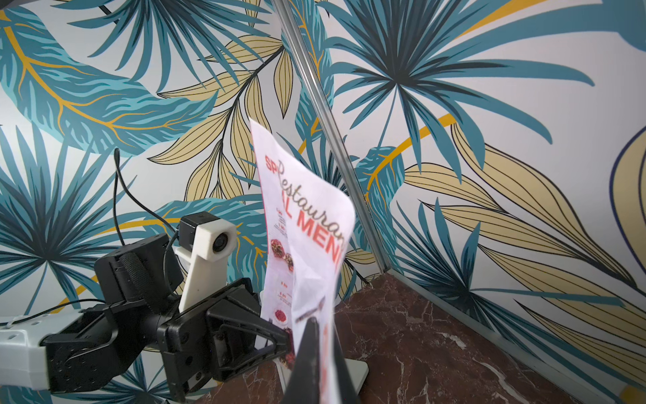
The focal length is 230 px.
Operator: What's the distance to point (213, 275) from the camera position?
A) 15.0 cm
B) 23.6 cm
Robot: B
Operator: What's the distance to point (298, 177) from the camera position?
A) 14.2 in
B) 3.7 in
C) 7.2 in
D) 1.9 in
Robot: B
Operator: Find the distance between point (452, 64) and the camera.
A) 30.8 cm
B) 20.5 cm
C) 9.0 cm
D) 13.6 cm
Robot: A
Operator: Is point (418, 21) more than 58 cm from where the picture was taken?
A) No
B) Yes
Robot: A
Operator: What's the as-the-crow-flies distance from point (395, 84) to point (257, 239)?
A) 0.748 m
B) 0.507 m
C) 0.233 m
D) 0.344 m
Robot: B
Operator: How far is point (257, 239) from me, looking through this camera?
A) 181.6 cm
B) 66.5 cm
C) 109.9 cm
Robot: B
